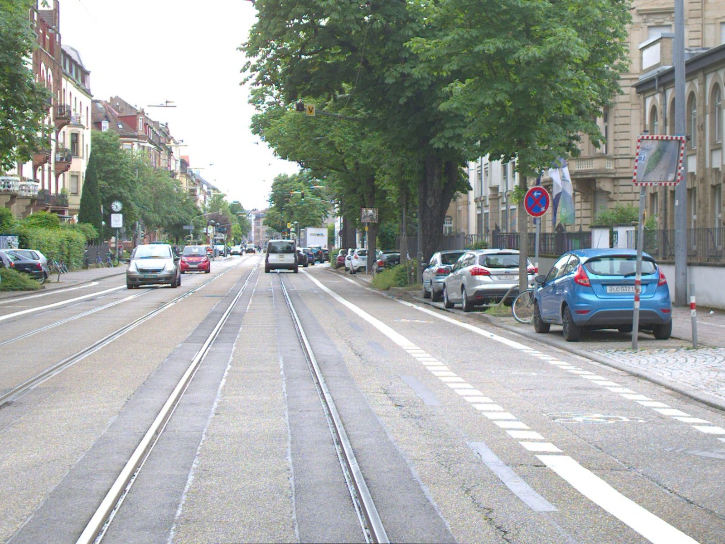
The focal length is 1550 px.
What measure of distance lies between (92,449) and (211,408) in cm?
303

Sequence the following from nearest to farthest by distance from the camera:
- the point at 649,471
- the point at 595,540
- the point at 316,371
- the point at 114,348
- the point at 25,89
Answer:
the point at 595,540
the point at 649,471
the point at 316,371
the point at 114,348
the point at 25,89

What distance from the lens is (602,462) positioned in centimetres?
1134

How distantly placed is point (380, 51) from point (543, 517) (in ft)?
145

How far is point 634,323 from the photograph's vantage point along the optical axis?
2437 cm

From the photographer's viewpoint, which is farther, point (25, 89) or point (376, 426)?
point (25, 89)

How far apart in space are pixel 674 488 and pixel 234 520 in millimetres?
3283

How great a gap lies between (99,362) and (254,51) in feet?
117

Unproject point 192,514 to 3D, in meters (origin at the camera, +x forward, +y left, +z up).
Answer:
(8.68, 0.95, -1.35)

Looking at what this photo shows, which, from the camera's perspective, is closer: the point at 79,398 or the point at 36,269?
the point at 79,398

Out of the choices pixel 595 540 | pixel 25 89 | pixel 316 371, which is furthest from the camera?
pixel 25 89

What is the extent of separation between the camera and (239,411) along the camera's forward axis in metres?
13.8

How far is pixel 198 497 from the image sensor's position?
9.16 m

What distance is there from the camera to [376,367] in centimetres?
1901

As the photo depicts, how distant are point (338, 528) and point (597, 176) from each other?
222 ft

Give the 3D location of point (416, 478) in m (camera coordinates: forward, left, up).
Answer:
(10.03, -0.35, -1.33)

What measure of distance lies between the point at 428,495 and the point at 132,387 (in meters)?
7.03

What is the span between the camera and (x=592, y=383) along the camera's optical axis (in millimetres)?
17725

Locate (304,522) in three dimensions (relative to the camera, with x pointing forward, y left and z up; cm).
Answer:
(833, 31, -134)

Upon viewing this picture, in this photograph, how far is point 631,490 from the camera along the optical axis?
10041 mm

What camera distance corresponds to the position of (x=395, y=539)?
7.95m

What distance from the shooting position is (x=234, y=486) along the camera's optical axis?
959 centimetres

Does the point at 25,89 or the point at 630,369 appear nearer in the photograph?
the point at 630,369
